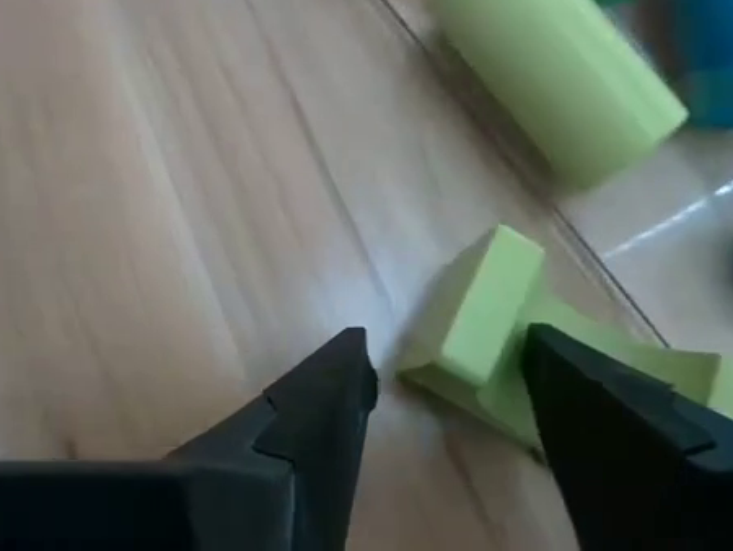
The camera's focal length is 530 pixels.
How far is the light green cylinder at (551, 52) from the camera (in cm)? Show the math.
Real span ≈ 3.0 cm
Edges: (495, 98), (602, 12)
Span in the image = √((602 - 495)² + (98 - 12)²) = 137 px
Distance = focal length · real span / span in the image = 530 · 3.0 / 137 = 11.6 cm
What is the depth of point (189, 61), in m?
0.127
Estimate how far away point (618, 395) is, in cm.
7.5
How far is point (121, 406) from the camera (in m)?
0.103
